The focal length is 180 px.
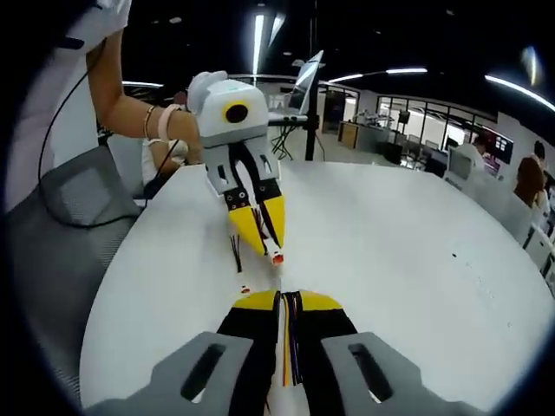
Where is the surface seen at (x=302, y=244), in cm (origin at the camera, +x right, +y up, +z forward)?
(2.6, -5.0, 25.7)

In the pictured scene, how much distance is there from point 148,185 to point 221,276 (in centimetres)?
74.6

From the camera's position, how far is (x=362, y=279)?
0.203m

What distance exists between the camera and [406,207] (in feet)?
1.234

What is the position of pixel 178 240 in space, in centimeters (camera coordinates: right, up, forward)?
(-16.1, -4.7, 24.1)

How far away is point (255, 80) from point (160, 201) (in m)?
6.678

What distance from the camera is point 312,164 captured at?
0.592m

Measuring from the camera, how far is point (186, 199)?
34.6 cm

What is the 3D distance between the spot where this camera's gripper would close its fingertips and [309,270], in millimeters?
92

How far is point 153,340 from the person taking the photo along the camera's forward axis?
11.0 cm

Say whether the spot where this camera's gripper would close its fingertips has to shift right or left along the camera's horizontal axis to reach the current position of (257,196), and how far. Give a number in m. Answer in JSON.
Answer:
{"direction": "left", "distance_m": 0.038}

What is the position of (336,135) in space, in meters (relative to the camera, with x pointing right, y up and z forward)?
(1.782, 2.512, 5.638)

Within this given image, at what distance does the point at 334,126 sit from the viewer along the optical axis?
216.95 inches

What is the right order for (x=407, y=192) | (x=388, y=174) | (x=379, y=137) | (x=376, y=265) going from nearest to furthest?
(x=376, y=265)
(x=407, y=192)
(x=388, y=174)
(x=379, y=137)

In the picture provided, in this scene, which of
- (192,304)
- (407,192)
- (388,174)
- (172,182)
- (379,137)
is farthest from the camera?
(379,137)

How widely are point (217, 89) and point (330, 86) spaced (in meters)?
6.859

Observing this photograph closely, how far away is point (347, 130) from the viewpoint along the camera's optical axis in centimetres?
473.7

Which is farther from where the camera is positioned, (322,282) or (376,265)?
(376,265)

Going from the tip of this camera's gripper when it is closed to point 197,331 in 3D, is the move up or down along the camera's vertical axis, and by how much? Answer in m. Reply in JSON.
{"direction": "down", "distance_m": 0.063}

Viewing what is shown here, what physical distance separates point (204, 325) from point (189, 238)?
0.143 meters

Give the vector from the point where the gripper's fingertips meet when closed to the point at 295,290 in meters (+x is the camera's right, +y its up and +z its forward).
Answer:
(0.001, -0.035, 0.062)

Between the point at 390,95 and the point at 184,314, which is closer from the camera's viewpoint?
the point at 184,314

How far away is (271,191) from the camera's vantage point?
182 millimetres

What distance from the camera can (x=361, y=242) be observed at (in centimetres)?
26.6

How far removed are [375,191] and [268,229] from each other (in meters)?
0.366

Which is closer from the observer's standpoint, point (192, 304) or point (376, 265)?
point (192, 304)

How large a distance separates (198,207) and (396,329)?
36.8 centimetres
